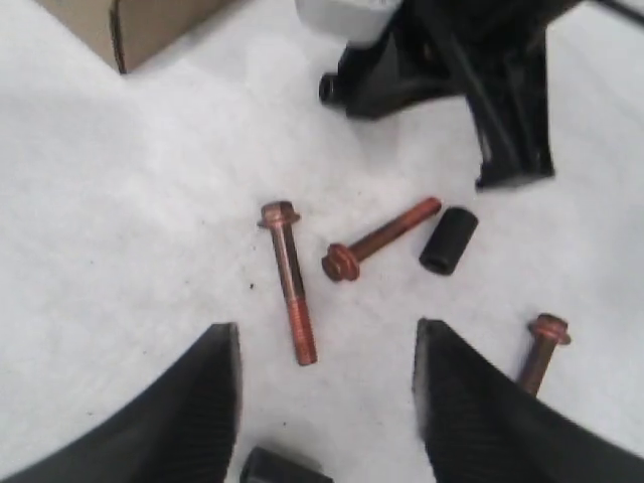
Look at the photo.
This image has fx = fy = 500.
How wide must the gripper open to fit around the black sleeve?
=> 0.017 metres.
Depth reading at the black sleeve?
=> 0.228 metres.
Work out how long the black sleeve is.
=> 0.033 metres.
